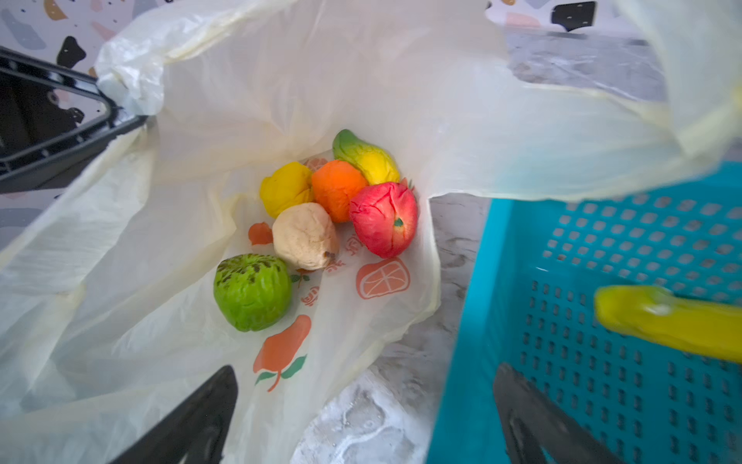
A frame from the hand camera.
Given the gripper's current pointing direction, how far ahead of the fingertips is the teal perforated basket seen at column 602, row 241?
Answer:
~11.5 cm
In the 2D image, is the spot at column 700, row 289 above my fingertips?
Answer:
yes
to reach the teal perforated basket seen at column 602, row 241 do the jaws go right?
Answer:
yes
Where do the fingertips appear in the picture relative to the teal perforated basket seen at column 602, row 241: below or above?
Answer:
below
